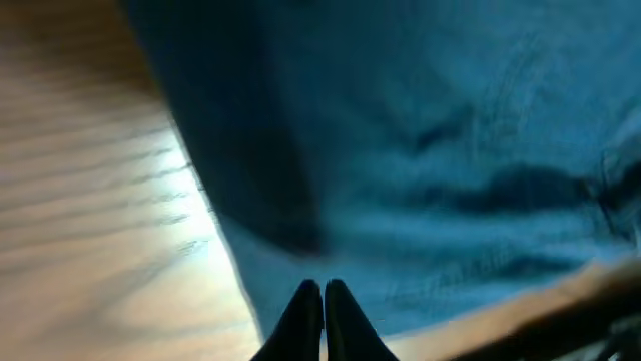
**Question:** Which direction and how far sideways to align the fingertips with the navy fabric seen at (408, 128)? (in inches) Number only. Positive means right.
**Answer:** +1.4

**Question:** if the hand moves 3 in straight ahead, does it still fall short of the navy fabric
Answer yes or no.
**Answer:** No.

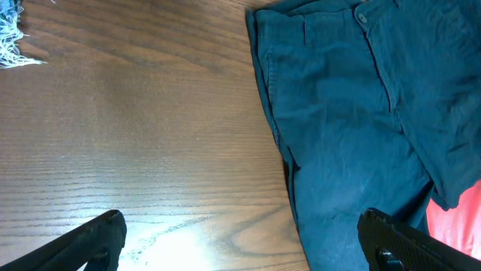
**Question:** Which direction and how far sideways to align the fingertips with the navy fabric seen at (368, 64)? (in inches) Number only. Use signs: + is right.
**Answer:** +7.9

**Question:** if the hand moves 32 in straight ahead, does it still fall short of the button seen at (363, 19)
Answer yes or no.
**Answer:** No.

